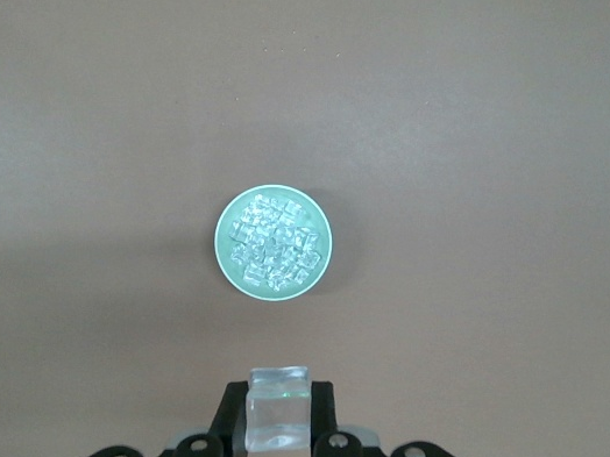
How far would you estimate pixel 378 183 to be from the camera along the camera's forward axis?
0.561 m

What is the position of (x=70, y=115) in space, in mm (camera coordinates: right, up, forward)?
(-287, 138, 555)

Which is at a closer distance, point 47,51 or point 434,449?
point 434,449

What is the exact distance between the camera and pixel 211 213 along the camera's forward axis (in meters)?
0.567

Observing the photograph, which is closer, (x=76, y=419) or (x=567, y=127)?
(x=567, y=127)

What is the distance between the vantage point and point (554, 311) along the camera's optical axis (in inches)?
22.67

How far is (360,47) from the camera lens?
543 mm

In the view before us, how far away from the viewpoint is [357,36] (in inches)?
21.34

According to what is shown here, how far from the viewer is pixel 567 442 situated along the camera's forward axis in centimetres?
59.6

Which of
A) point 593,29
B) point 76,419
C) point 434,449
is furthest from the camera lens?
point 76,419

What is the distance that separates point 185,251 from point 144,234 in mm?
56

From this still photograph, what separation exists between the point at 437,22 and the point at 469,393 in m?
0.472

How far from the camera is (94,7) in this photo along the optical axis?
54.1cm

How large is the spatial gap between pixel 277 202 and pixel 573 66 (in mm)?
394

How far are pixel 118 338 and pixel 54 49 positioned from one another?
1.204 feet

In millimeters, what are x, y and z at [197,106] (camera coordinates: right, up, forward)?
(-131, 148, 553)

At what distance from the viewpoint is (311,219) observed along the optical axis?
54.8 centimetres

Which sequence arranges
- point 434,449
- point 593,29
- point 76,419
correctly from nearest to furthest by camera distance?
point 434,449 < point 593,29 < point 76,419

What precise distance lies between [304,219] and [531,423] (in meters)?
0.414

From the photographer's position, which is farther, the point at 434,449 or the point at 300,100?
the point at 300,100

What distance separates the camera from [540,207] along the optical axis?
0.562 meters

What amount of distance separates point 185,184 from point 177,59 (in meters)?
0.149

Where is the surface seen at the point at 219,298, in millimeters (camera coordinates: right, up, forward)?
(-110, -90, 578)
